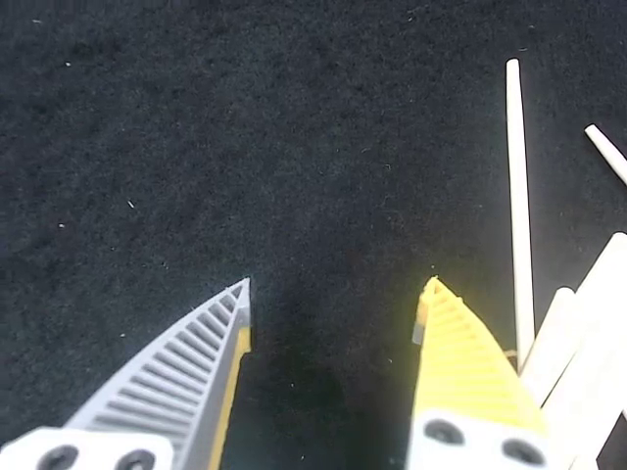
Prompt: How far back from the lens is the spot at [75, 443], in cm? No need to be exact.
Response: 7 cm

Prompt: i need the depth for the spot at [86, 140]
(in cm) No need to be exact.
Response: 15 cm

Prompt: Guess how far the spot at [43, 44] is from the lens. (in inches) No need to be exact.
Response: 6 in

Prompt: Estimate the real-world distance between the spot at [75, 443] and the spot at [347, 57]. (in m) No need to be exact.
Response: 0.16 m

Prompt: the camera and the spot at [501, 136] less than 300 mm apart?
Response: yep

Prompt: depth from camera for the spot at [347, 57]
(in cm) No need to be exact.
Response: 18 cm

